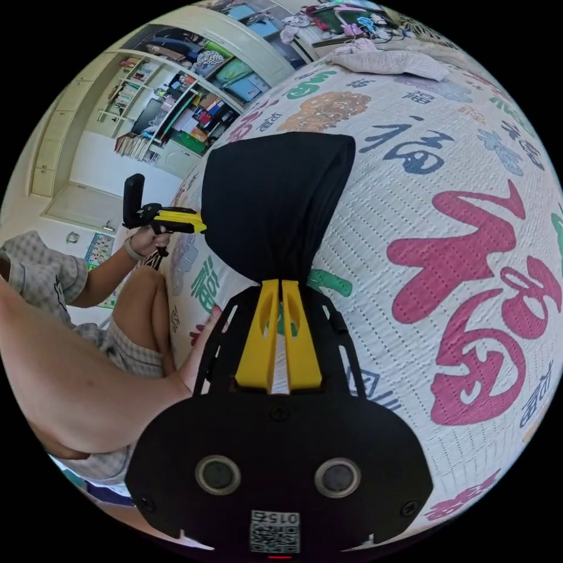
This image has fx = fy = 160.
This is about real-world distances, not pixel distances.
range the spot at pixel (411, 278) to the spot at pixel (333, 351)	7.9 cm
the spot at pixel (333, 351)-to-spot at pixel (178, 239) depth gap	32.4 cm
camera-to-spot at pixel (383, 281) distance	10.6 cm
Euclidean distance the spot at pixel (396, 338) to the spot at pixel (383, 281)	4.2 cm
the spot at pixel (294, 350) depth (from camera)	7.1 cm
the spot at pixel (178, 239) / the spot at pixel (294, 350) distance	46.7 cm
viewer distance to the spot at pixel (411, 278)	9.4 cm
